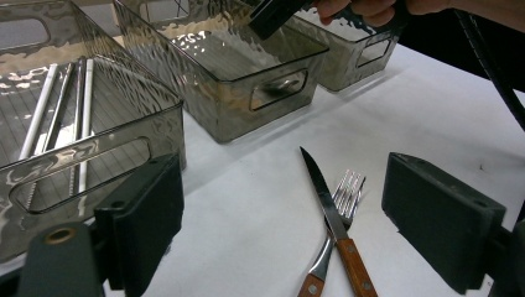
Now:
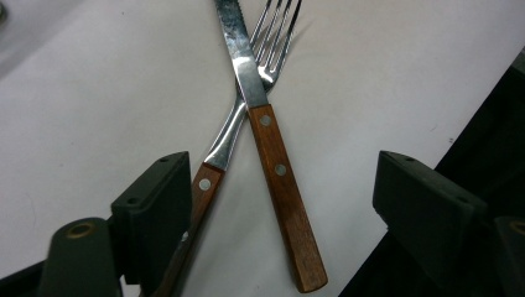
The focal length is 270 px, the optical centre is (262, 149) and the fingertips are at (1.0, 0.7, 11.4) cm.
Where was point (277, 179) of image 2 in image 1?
[365, 292]
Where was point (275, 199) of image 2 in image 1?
out of view
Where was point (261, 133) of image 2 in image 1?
[349, 256]
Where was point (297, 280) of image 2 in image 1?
out of view
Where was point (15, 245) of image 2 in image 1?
out of view
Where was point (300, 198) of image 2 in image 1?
out of view
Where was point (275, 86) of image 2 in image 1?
[350, 228]
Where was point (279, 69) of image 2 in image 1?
[352, 217]
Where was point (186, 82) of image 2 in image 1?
[291, 218]
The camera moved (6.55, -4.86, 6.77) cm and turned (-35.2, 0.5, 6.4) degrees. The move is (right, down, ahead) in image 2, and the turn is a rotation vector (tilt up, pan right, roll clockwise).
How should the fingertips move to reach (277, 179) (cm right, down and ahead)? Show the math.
Match in image 1: (365, 292)
Lens distortion: small
Corrected for the turn = (365, 292) rotated by (35.2, -0.5, -6.4) degrees = (357, 104)
Shift in x = 357 - 277 = 80 px
Pixels from centre = 357 - 262 = 95 px
Depth = (focal length * move right - pixels from centre * move ahead) / shift = (270 * 6.55 - 95 * 6.77) / 80 = (1768.5 - 643.15) / 80 = 1125.35 / 80 = 14.1 cm
Right of the camera = (x - centre x) * depth / focal length = (277 - 262) * 14.1 / 270 = 0.8 cm
Down from the camera = (y - centre y) * depth / focal length = (179 - 149) * 14.1 / 270 = 1.6 cm
Offset = (right, down, depth) - fingertips = (0.8, 1.6, 14.1) - (1.0, 0.7, 11.4) = (-0.2, 0.9, 2.7) cm
If I closed now, would that point be between the fingertips? no
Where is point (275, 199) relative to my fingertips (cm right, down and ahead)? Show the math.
Match in image 1: out of view, so can't triangulate
Depth by eye ~ 13.7 cm
Right of the camera = (x - centre x) * depth / focal length = (275 - 262) * 13.7 / 270 = 0.7 cm
Down from the camera = (y - centre y) * depth / focal length = (199 - 149) * 13.7 / 270 = 2.5 cm
Offset = (right, down, depth) - fingertips = (0.7, 2.5, 13.7) - (1.0, 0.7, 11.4) = (-0.3, 1.8, 2.3) cm
If I closed now, would that point be between the fingertips? no
